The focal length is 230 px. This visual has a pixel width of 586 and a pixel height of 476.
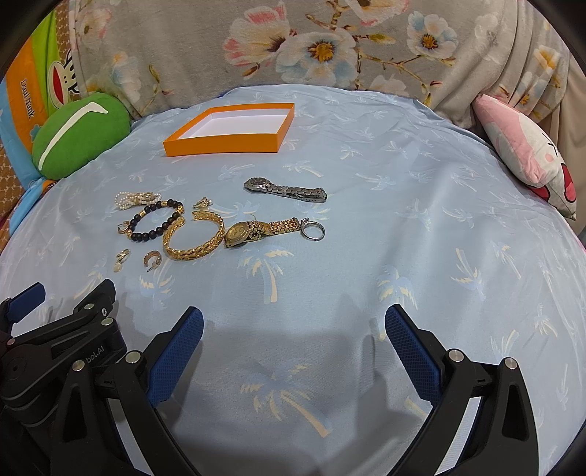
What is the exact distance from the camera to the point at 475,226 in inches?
8.15

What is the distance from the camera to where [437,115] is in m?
0.51

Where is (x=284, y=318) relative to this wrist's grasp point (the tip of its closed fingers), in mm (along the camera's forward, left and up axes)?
(12, 7, -10)

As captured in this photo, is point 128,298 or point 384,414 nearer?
point 384,414

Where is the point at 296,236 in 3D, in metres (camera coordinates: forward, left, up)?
(0.194, -0.002, 0.008)

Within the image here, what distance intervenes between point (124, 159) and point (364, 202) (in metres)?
0.48

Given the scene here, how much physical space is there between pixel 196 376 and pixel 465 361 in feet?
0.45

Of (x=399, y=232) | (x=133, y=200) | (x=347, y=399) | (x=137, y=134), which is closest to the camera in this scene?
(x=347, y=399)

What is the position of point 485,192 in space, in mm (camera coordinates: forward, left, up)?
(275, -323, 91)

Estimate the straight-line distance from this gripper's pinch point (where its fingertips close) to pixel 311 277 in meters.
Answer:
0.04

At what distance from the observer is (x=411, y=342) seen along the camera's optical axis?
8.1 cm

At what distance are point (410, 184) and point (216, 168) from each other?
0.26 meters

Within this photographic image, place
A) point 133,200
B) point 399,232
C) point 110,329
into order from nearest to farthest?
point 110,329
point 399,232
point 133,200

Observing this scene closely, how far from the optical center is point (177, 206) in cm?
22.3

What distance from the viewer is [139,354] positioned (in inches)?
2.48

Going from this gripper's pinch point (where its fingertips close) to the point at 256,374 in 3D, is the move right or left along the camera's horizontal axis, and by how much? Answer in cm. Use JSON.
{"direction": "left", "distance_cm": 2.3}

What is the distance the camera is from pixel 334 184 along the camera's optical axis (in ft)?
0.84

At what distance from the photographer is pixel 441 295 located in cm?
14.7

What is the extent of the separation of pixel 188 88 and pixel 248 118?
0.874 feet

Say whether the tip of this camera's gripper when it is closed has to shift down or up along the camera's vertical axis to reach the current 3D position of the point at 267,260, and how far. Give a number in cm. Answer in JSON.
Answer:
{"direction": "up", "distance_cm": 2.5}

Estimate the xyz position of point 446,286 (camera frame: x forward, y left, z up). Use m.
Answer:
(0.152, -0.123, -0.033)

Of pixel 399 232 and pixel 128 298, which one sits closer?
pixel 128 298

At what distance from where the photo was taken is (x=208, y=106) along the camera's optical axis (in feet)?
1.64

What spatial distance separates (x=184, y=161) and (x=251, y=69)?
0.39 metres

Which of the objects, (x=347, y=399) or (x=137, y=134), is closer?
(x=347, y=399)

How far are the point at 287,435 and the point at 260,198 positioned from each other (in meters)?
0.21

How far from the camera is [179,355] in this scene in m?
0.08
